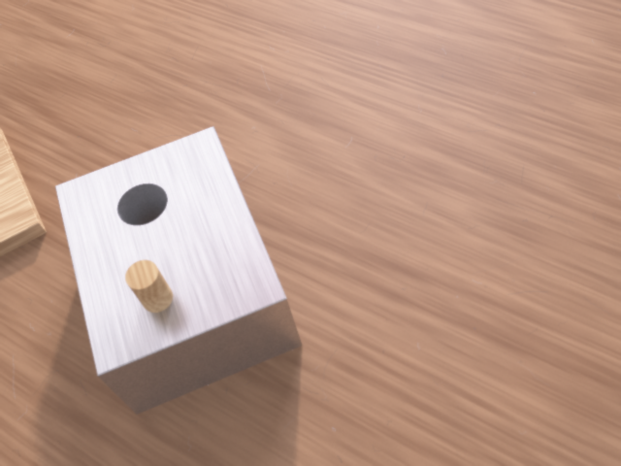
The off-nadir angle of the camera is 34°.
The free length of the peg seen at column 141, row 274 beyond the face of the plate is 2.2 cm.
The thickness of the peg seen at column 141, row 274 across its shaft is 1.5 cm.
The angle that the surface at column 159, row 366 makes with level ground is 90°.
